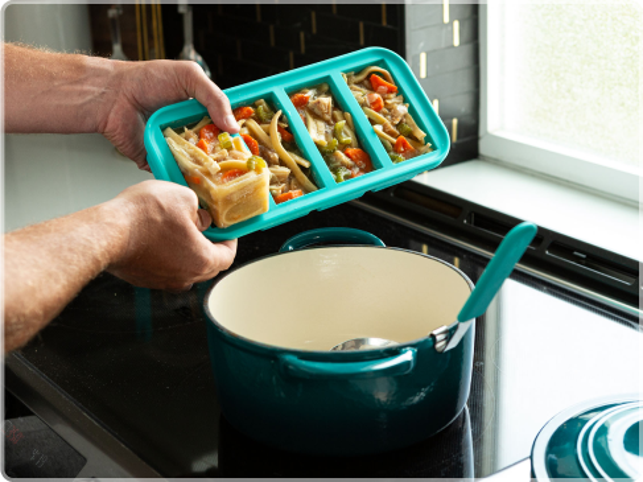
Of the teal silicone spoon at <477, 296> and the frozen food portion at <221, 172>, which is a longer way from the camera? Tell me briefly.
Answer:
Farther: the frozen food portion
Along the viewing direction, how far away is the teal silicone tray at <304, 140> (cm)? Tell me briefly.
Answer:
Depth: 113.6 cm.
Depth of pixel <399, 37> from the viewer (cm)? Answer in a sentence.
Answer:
It's 145.6 cm away.
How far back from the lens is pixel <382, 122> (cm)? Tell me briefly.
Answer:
Estimated at 116.4 cm.
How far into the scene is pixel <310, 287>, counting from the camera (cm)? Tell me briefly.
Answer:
Somewhere near 107.3 cm.
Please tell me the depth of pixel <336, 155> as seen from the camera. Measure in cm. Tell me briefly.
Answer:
Maybe 113.8 cm.
